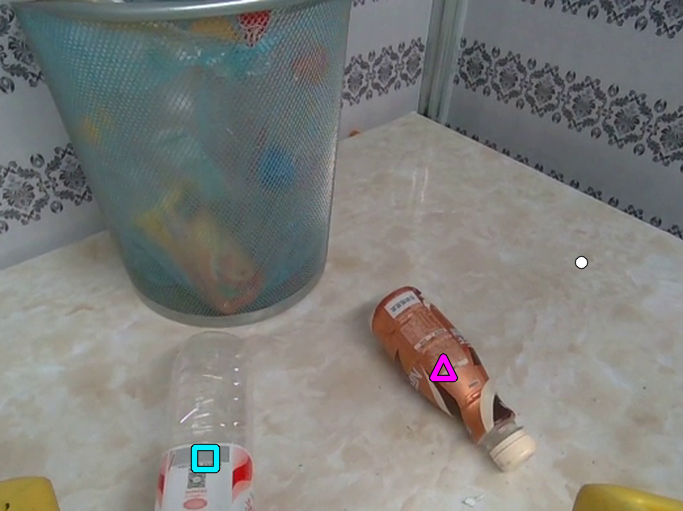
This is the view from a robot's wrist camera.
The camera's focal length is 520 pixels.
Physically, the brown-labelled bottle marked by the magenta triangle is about 16.3 centimeters in length.
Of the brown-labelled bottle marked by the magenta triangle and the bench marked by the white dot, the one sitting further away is the bench.
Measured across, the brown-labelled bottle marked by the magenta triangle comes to 5.2 centimeters.
